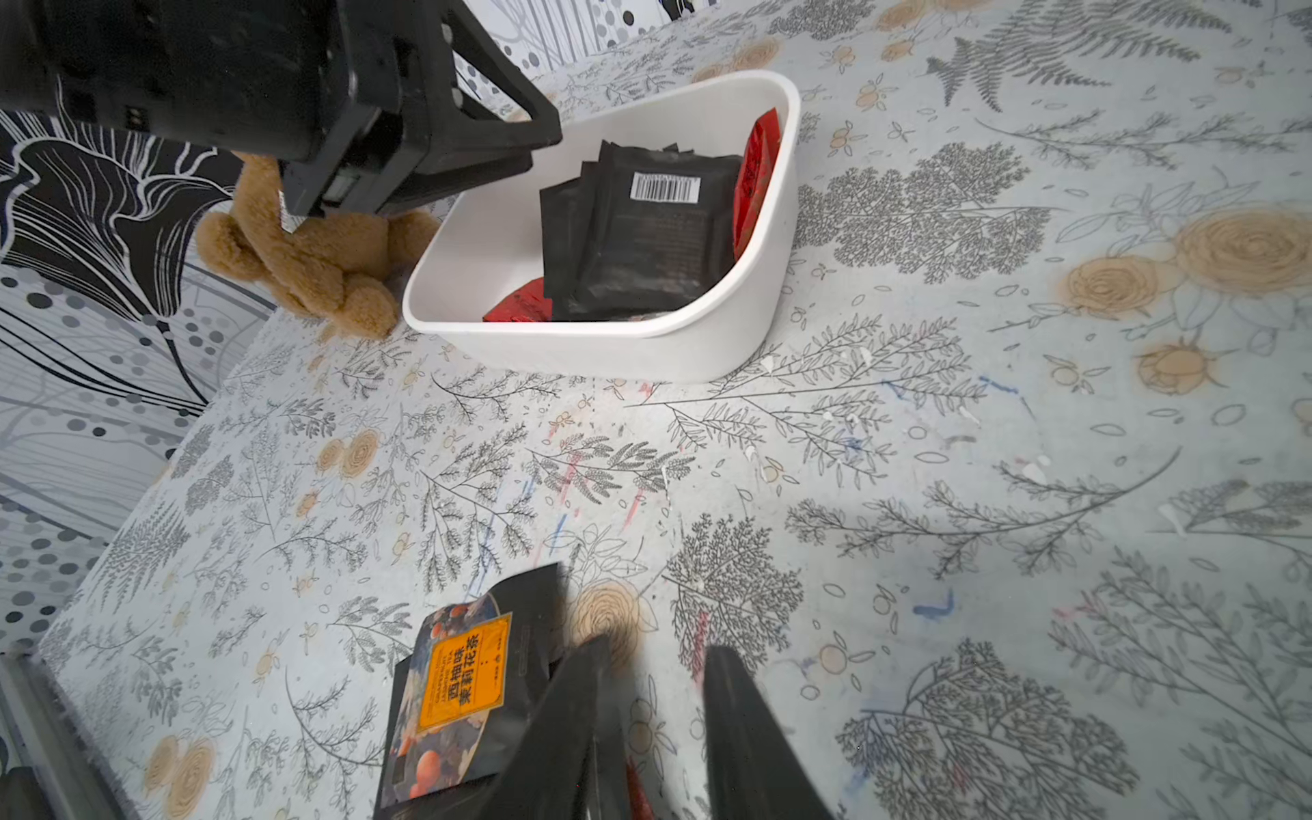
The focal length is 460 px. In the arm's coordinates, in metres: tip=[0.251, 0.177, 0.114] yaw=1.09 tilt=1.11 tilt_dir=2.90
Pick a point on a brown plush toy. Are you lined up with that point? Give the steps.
Brown plush toy: pixel (320, 262)
Going straight down, the gripper lands at: (766, 705)
Error right in the image ≈ -0.312 m
Error up in the image ≈ 0.293 m
Image right, in the arm's axes = (cos(yaw), sin(yaw)) = (cos(1.09), sin(1.09)) = (0.462, 0.887)
Image up, in the arm's axes = (-sin(yaw), cos(yaw)) = (-0.887, 0.462)
Move = error right × image right + error up × image up = -0.312 × (0.462, 0.887) + 0.293 × (-0.887, 0.462) = (-0.404, -0.141) m
Goal = tip + move = (0.251, 0.177) + (-0.404, -0.141) = (-0.153, 0.036) m
Distance to move = √((-0.404)² + (-0.141)²) = 0.428 m
Lined up (within 0.02 m)? 0.428 ≥ 0.02, so no
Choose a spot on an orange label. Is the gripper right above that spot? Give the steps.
Orange label: pixel (462, 675)
Going straight down, the gripper lands at: (766, 705)
Error right in the image ≈ -0.136 m
Error up in the image ≈ 0.012 m
Image right, in the arm's axes = (cos(yaw), sin(yaw)) = (cos(1.09), sin(1.09)) = (0.462, 0.887)
Image up, in the arm's axes = (-sin(yaw), cos(yaw)) = (-0.887, 0.462)
Move = error right × image right + error up × image up = -0.136 × (0.462, 0.887) + 0.012 × (-0.887, 0.462) = (-0.073, -0.115) m
Goal = tip + move = (0.251, 0.177) + (-0.073, -0.115) = (0.178, 0.062) m
Distance to move = √((-0.073)² + (-0.115)²) = 0.136 m
Lined up (within 0.02 m)? 0.136 ≥ 0.02, so no
